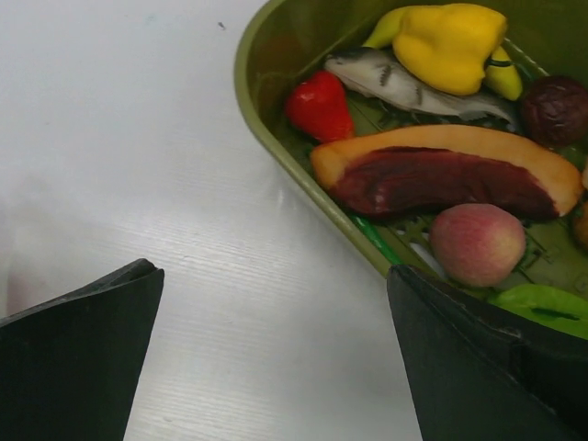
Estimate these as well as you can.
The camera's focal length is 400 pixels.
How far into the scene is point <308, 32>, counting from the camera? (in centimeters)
about 33 cm
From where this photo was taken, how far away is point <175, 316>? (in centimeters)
about 40 cm
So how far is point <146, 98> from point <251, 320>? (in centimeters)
about 27 cm
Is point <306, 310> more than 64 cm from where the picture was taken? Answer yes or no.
no
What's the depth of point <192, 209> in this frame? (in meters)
about 0.42 m
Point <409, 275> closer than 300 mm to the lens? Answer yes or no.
yes
